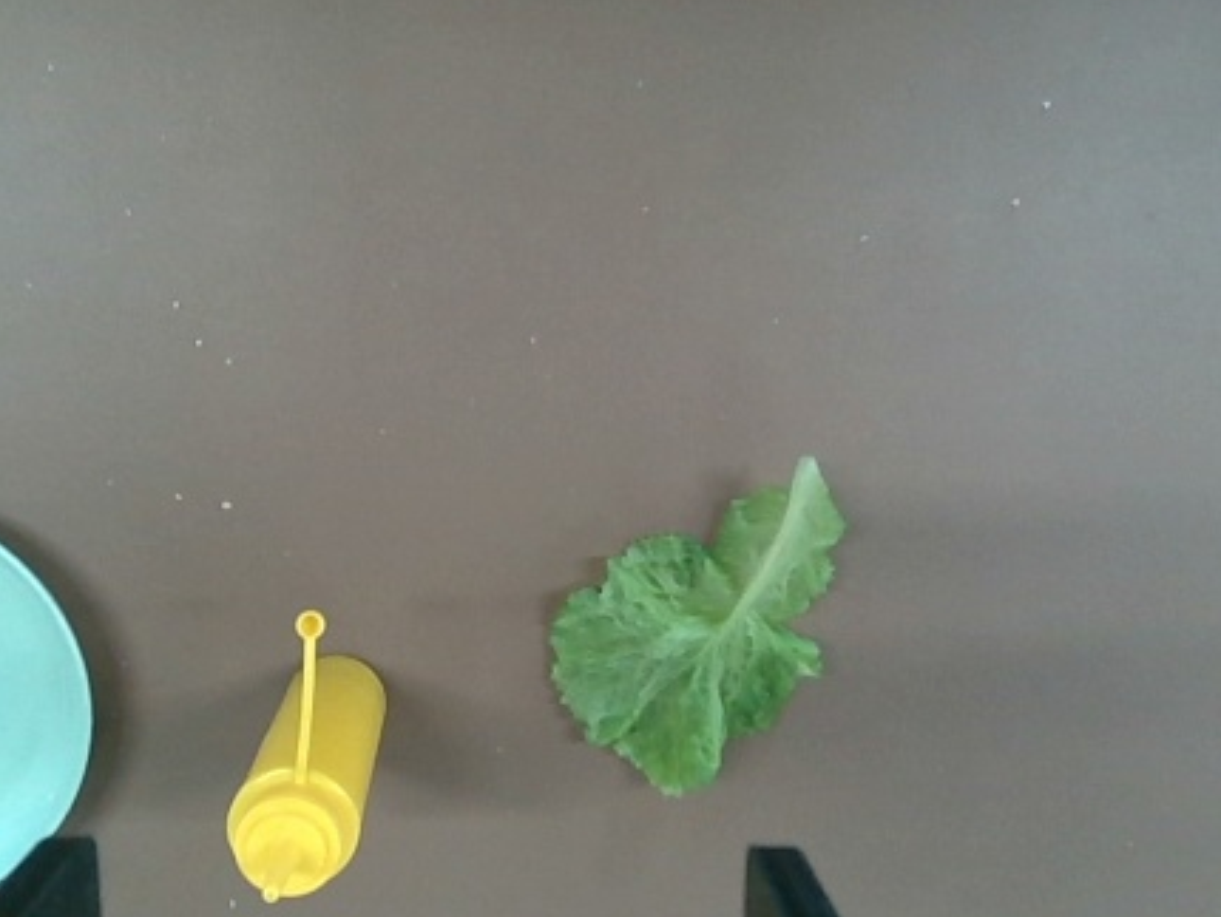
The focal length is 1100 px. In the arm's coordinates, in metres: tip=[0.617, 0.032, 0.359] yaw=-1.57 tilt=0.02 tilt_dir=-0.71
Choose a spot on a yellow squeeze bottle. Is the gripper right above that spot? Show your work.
Yellow squeeze bottle: pixel (299, 807)
Spot straight below the gripper: (466, 516)
Offset right in the picture ≈ -0.058 m
Offset up in the picture ≈ -0.080 m
Picture right, in the arm's axes = (cos(yaw), sin(yaw)) = (cos(-1.57), sin(-1.57)) = (0.001, -1.000)
Picture up, in the arm's axes = (-sin(yaw), cos(yaw)) = (1.000, 0.001)
Move = offset right * picture right + offset up * picture up = -0.058 * (0.001, -1.000) + (-0.080) * (1.000, 0.001) = (-0.080, 0.058) m
Target = tip + move = (0.617, 0.032) + (-0.080, 0.058) = (0.537, 0.090) m
Length of the move = sqrt((-0.080)^2 + 0.058^2) = 0.099 m
Lined up (within 0.02 m)? 0.099 >= 0.02, so no
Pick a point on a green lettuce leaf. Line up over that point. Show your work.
Green lettuce leaf: pixel (682, 657)
Spot straight below the gripper: (466, 516)
Offset right in the picture ≈ 0.101 m
Offset up in the picture ≈ -0.066 m
Picture right, in the arm's axes = (cos(yaw), sin(yaw)) = (cos(-1.57), sin(-1.57)) = (0.001, -1.000)
Picture up, in the arm's axes = (-sin(yaw), cos(yaw)) = (1.000, 0.001)
Move = offset right * picture right + offset up * picture up = 0.101 * (0.001, -1.000) + (-0.066) * (1.000, 0.001) = (-0.066, -0.101) m
Target = tip + move = (0.617, 0.032) + (-0.066, -0.101) = (0.551, -0.069) m
Length of the move = sqrt((-0.066)^2 + (-0.101)^2) = 0.121 m
Lined up already (within 0.02 m)? 0.121 >= 0.02, so no
